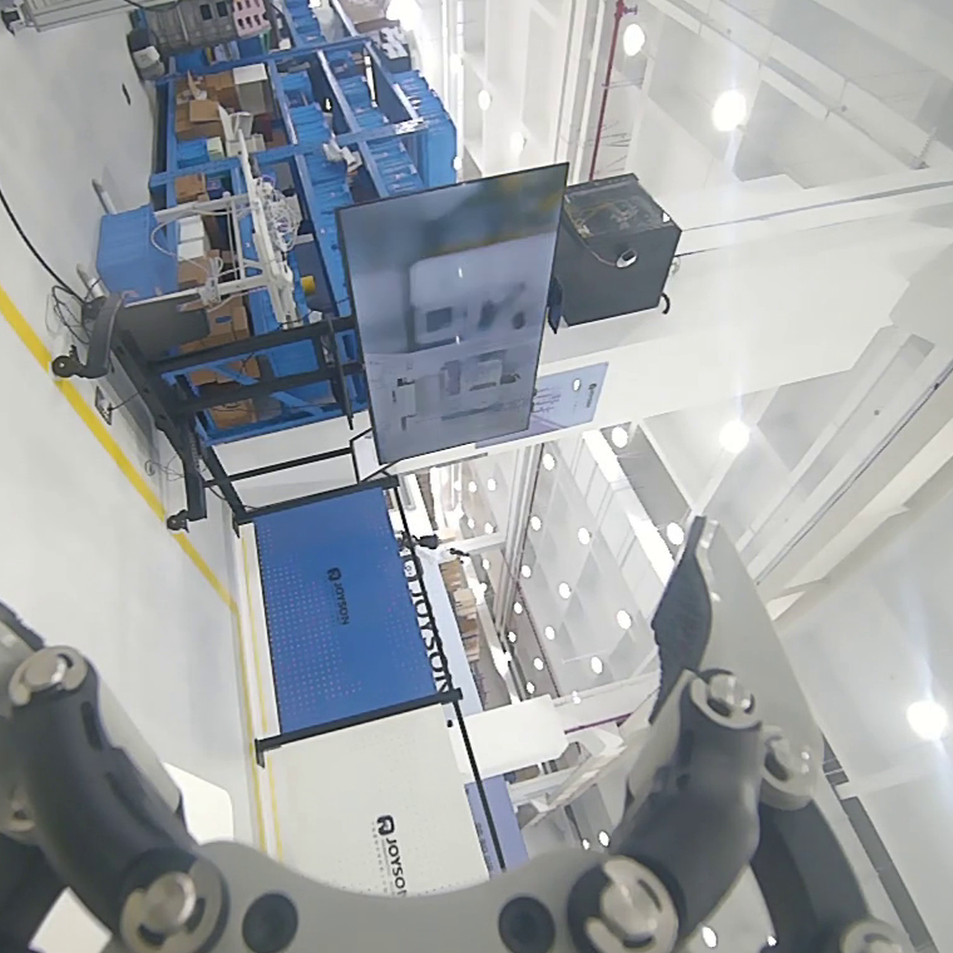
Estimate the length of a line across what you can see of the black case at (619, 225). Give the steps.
Actual size ≈ 84.4 cm
Edges: (605, 319), (628, 174)
Size in the image = √((628 − 605)² + (319 − 174)²) = 147 px
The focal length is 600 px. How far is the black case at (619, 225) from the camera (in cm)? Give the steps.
Distance from the camera = focal length × actual size / size in the image = 600 × 84.4 / 147 = 344.5 cm
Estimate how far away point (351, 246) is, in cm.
213.5
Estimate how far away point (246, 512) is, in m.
4.05
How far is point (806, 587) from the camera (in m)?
5.49
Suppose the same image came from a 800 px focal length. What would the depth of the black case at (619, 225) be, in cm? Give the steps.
Distance from the camera = focal length × actual size / size in the image = 800 × 84.4 / 147 = 459.3 cm
